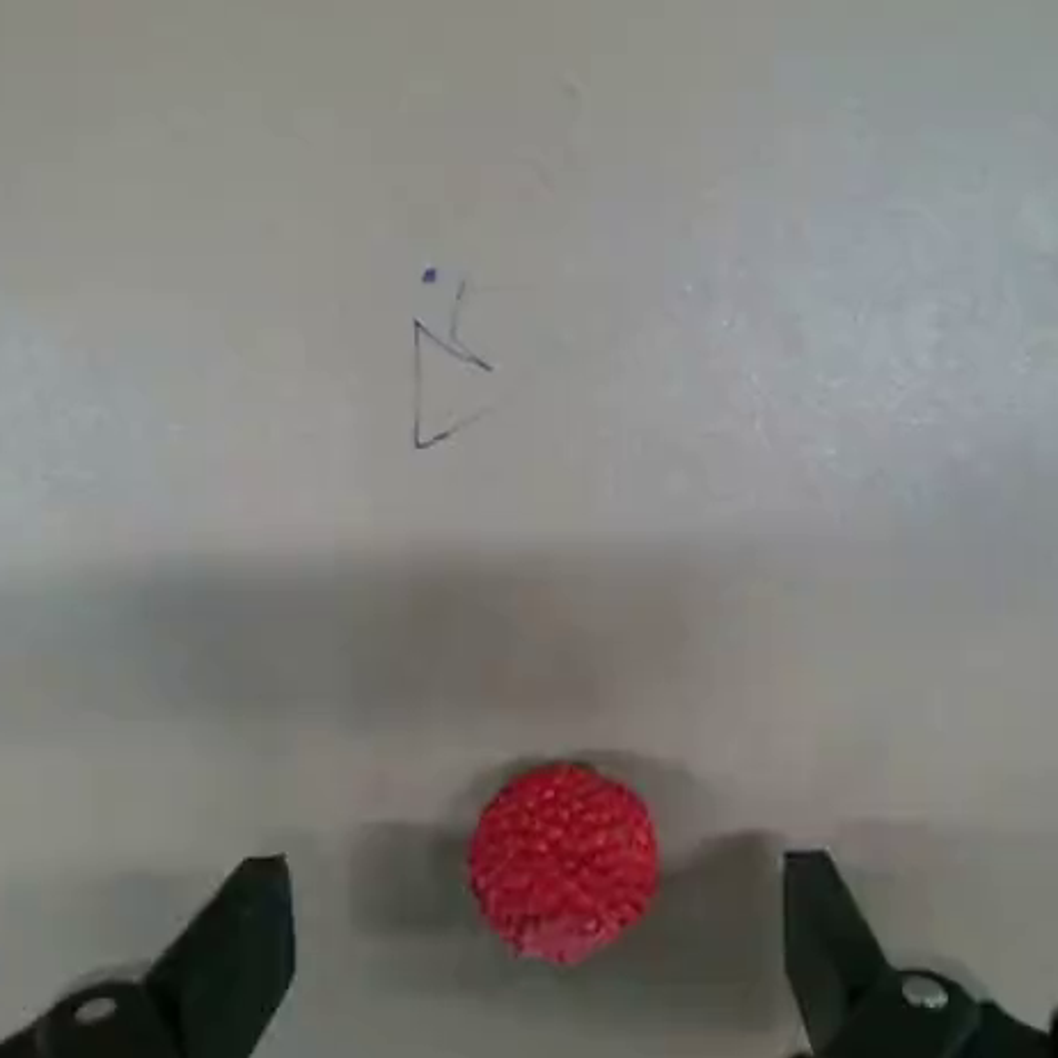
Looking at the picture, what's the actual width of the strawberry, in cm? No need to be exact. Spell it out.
three centimetres

